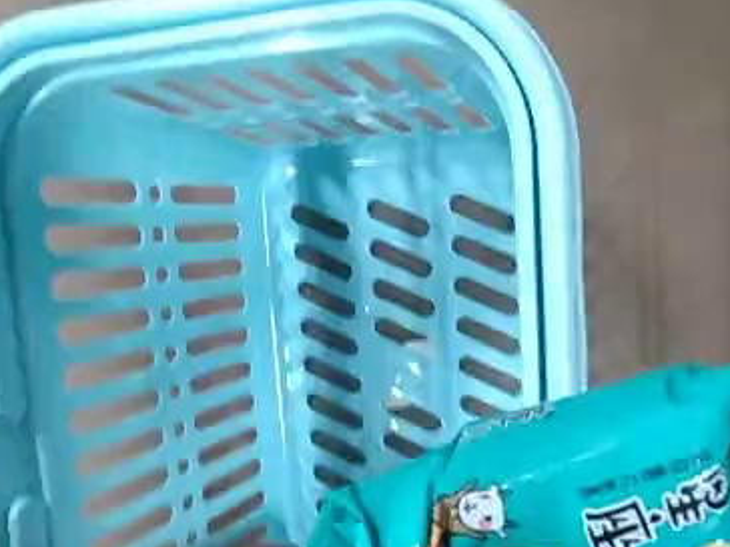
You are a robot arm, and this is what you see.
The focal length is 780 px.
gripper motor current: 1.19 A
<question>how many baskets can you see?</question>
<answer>there is one basket.</answer>
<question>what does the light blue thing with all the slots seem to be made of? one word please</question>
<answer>plastic</answer>
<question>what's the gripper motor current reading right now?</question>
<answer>the gripper motor current is 1.19 A.</answer>
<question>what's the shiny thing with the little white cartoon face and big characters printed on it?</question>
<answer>a teal snack package</answer>
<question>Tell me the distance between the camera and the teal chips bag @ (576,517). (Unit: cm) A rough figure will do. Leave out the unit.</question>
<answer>13</answer>
